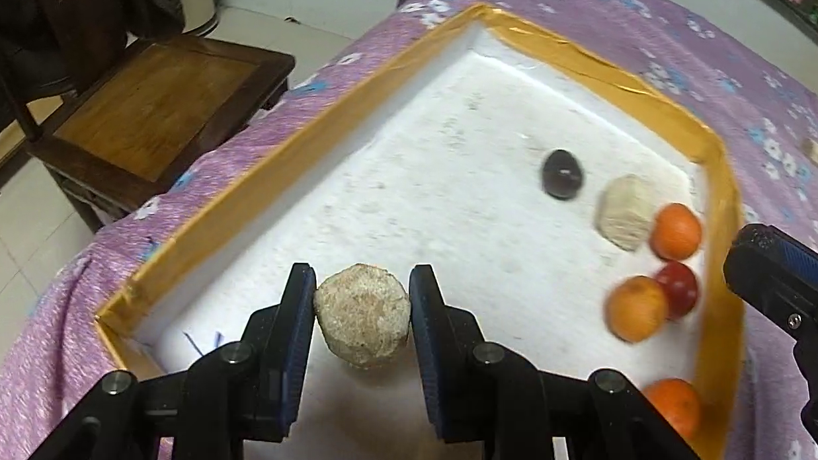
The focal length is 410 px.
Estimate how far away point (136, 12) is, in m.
0.725
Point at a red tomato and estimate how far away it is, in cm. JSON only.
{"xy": [676, 279], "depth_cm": 14.6}
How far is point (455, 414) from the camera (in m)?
0.066
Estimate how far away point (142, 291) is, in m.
0.115
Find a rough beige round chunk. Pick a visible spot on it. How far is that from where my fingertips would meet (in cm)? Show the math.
Where the fingertips would meet: at (361, 276), depth: about 13.1 cm
Rough beige round chunk: at (360, 306), depth: about 10.5 cm
Ahead = object depth - fingertip depth = 10.5 - 13.1 = -2.6 cm
Right of the fingertips: about 0.0 cm
Down from the fingertips: about 0.2 cm
Straight-line distance = sqrt(ahead^2 + right^2 + down^2) = sqrt((-2.6)^2 + 0.0^2 + 0.2^2) = 2.6 cm
